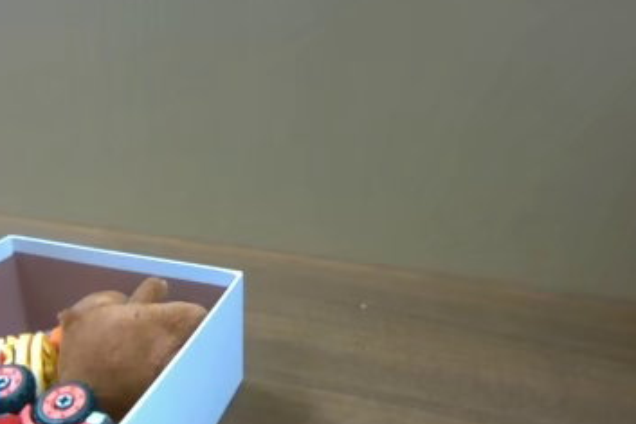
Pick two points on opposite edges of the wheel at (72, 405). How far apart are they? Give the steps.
True span ≈ 3.0 cm
Opposite edges: (36, 405), (92, 405)
Span in the image = 92 - 36 = 56 px
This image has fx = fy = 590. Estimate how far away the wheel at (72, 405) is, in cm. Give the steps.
Depth = focal length × true span / span in the image = 590 × 3.0 / 56 = 31.6 cm
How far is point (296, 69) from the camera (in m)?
0.571
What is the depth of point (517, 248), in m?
0.592
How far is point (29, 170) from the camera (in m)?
0.699
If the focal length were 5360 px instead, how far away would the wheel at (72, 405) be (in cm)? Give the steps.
Depth = focal length × true span / span in the image = 5360 × 3.0 / 56 = 287.1 cm
